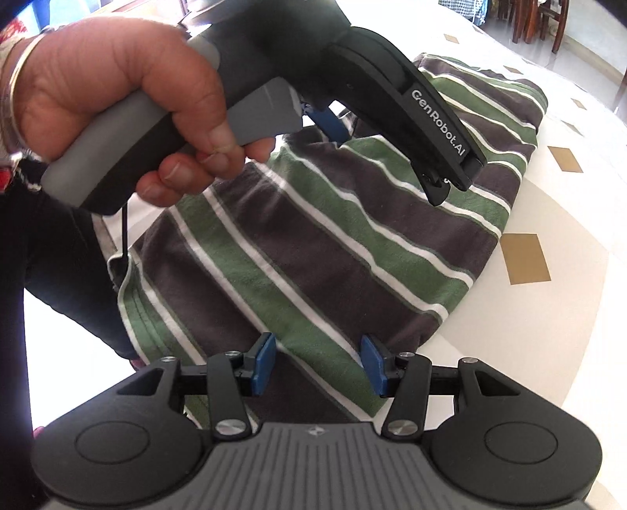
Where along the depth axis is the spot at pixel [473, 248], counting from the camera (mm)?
The depth is 169 millimetres.
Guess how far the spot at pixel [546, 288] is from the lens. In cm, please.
Depth: 16.1 centimetres.
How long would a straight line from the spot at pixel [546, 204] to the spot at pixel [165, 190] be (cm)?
That's roughly 28.9 centimetres.
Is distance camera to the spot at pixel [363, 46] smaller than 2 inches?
no
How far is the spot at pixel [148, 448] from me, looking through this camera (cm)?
The spot at pixel [148, 448] sits about 4.4 centimetres away.
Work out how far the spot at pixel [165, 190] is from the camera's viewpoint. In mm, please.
113 millimetres from the camera.
